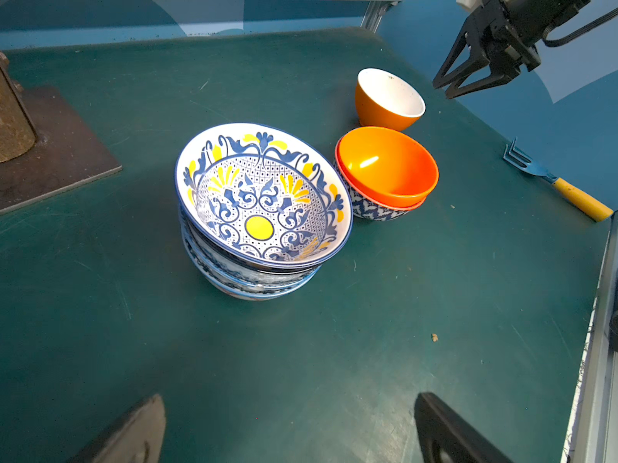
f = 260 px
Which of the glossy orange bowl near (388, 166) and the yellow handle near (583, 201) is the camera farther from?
yellow handle

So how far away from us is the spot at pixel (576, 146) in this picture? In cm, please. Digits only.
54.9

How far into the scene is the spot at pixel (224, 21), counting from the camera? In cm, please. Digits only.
44.5

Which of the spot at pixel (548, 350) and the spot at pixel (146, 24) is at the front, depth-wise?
spot at pixel (548, 350)

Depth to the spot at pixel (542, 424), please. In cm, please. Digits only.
25.7

